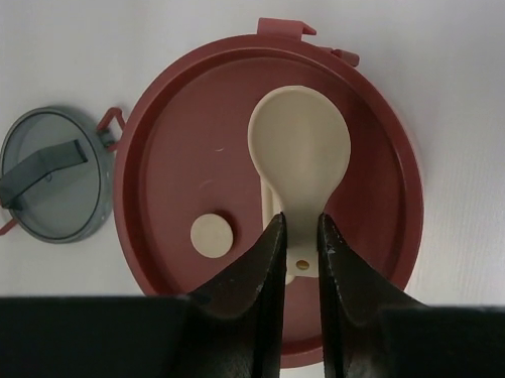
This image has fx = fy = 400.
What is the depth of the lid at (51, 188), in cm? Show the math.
Real size ≈ 14.0 cm
Opposite edges: (49, 241), (56, 107)
Apparent size = √((56 − 49)² + (241 − 107)²) = 134 px
Distance from the camera = focal length × real size / apparent size = 400 × 14.0 / 134 = 41.8 cm
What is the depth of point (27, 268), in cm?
44.0
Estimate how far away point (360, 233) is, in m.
0.16
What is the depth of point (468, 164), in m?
0.30
